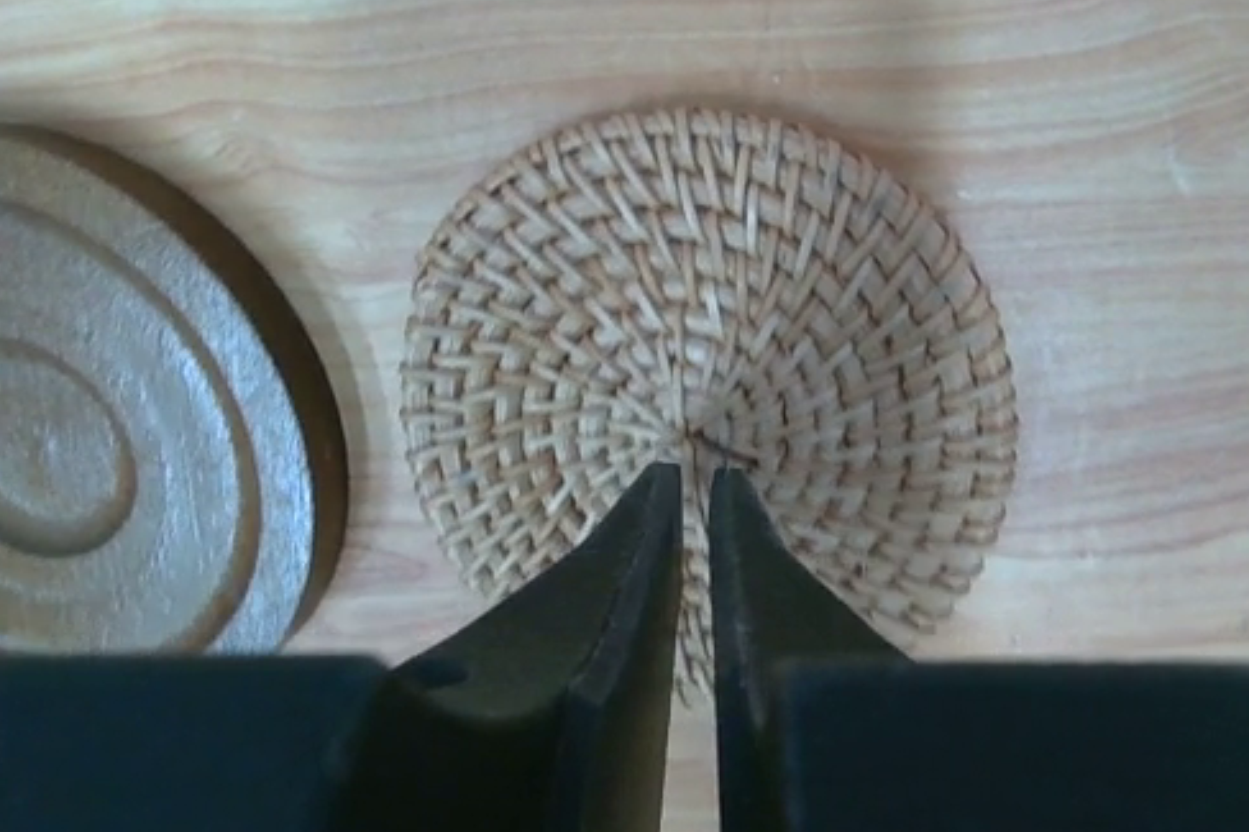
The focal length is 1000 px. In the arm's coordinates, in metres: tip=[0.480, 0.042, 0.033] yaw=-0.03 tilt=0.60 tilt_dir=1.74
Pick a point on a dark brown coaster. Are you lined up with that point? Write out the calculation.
Dark brown coaster: at (139, 451)
Spot straight below the gripper: (703, 471)
Error right in the picture ≈ -0.097 m
Error up in the picture ≈ -0.002 m
Picture right, in the arm's axes = (cos(yaw), sin(yaw)) = (cos(-0.03), sin(-0.03)) = (1.000, -0.030)
Picture up, in the arm's axes = (-sin(yaw), cos(yaw)) = (0.030, 1.000)
Move = error right · picture right + error up · picture up = -0.097 · (1.000, -0.030) + (-0.002) · (0.030, 1.000) = (-0.097, 0.001) m
New position = tip + move = (0.480, 0.042) + (-0.097, 0.001) = (0.383, 0.043) m
Length of the move = √((-0.097)² + 0.001²) = 0.097 m
Lined up (within 0.02 m)? 0.097 ≥ 0.02, so no
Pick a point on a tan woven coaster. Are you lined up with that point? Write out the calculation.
Tan woven coaster: at (702, 290)
Spot straight below the gripper: (703, 471)
Error right in the picture ≈ -0.001 m
Error up in the picture ≈ 0.029 m
Picture right, in the arm's axes = (cos(yaw), sin(yaw)) = (cos(-0.03), sin(-0.03)) = (1.000, -0.030)
Picture up, in the arm's axes = (-sin(yaw), cos(yaw)) = (0.030, 1.000)
Move = error right · picture right + error up · picture up = -0.001 · (1.000, -0.030) + 0.029 · (0.030, 1.000) = (0.000, 0.029) m
New position = tip + move = (0.480, 0.042) + (0.000, 0.029) = (0.480, 0.071) m
Length of the move = √(0.000² + 0.029²) = 0.029 m
Lined up (within 0.02 m)? 0.029 ≥ 0.02, so no
